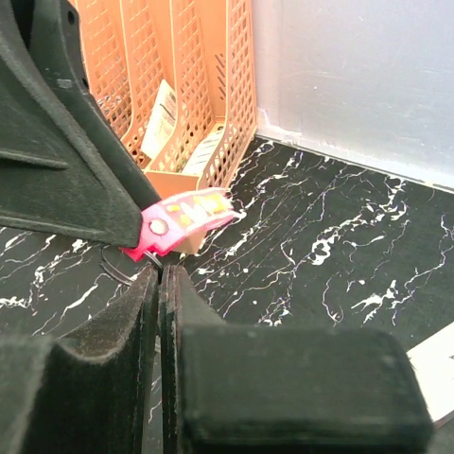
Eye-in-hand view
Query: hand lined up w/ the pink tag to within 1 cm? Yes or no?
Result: No
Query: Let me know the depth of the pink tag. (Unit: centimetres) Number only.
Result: 13.6
